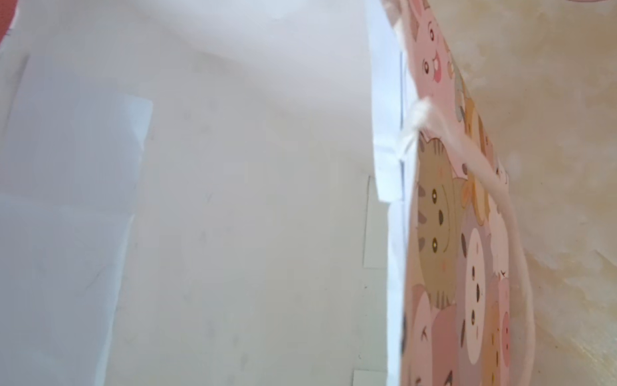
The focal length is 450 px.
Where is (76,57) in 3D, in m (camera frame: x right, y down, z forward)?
(-0.077, -0.045, 0.171)

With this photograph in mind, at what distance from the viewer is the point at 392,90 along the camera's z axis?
3.78 inches

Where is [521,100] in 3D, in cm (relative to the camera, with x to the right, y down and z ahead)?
(16.7, -6.8, 31.9)

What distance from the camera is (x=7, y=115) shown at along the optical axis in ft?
0.540

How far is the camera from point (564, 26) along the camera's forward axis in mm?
312

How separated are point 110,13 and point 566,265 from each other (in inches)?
11.33

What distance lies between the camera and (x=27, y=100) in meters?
0.167

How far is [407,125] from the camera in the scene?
9.2cm

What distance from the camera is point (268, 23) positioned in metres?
0.160

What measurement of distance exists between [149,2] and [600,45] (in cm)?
30.6

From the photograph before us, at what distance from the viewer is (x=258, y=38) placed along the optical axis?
171 mm

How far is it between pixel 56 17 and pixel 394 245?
0.139m

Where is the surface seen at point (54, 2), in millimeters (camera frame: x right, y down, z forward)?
(-80, -59, 161)

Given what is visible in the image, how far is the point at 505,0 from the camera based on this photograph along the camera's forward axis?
342 millimetres

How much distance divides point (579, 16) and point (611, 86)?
0.202 feet

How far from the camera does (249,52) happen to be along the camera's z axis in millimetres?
183
